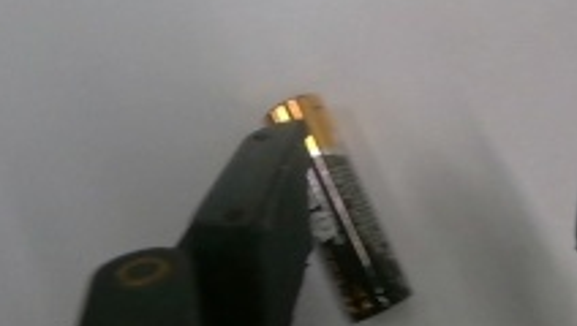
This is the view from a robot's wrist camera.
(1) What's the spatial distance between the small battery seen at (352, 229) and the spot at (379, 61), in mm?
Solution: Looks like 43 millimeters.
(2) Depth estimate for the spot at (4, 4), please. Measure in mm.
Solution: Roughly 164 millimeters from the viewpoint.
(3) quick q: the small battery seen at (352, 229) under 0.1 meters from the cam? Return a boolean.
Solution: False
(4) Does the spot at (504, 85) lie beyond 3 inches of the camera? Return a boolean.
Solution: True
